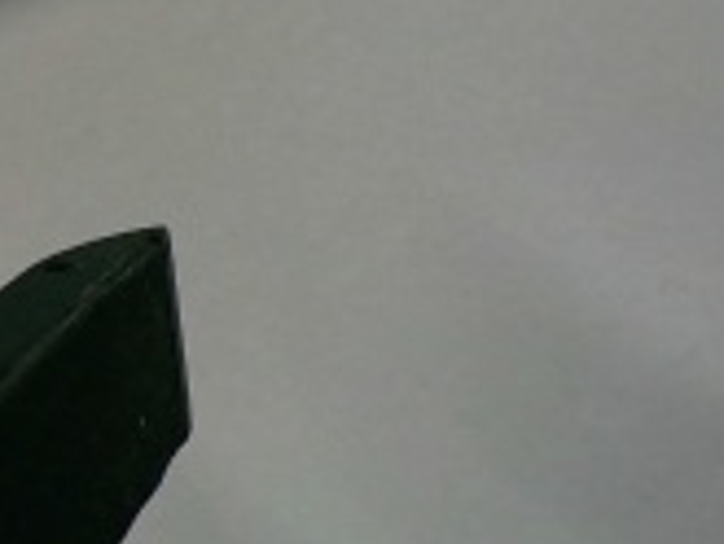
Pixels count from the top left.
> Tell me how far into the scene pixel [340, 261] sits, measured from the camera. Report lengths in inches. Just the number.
6.6
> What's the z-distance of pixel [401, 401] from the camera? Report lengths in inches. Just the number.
5.9
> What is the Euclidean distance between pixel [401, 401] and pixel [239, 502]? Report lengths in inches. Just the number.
1.1
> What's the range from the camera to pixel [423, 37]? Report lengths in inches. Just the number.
7.5
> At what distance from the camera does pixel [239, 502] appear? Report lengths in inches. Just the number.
6.0
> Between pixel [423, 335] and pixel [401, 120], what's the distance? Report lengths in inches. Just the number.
1.8
